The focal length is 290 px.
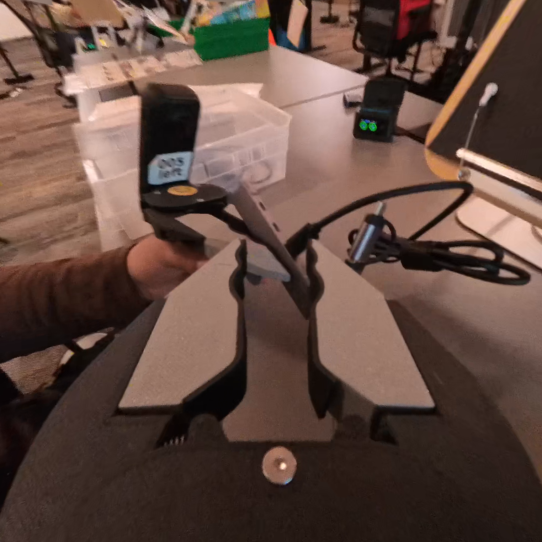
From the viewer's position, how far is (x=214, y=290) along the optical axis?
0.098m

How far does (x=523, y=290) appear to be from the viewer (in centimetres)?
30.5

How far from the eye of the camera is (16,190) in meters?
2.104

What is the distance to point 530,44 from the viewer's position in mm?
267

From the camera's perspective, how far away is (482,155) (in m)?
0.299

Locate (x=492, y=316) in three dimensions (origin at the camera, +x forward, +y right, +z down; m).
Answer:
(0.288, 0.229, 0.047)

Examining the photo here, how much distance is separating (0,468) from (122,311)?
0.183 metres

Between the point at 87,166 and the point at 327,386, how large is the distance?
0.557 metres

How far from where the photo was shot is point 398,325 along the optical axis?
8.3 centimetres

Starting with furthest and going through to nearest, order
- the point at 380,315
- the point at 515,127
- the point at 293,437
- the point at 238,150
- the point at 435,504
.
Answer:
the point at 238,150, the point at 515,127, the point at 293,437, the point at 380,315, the point at 435,504

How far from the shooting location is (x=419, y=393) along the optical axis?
65mm

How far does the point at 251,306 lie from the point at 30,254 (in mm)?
1830

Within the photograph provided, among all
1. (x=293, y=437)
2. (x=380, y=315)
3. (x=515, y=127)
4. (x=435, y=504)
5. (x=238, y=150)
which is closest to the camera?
(x=435, y=504)

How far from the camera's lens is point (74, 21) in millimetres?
2619

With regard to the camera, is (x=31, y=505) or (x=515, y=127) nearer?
(x=31, y=505)

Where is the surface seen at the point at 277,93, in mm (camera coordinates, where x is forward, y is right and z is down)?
(781, 20, -485)

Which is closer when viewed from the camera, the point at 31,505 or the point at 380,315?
the point at 31,505

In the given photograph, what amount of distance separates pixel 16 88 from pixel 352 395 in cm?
567.2

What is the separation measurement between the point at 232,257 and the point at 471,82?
36.2cm

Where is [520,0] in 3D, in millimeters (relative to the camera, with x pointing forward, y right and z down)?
(271, 244, -264)

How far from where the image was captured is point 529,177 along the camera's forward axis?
26.9cm

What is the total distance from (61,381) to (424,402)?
0.562 meters

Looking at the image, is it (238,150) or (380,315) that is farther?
(238,150)
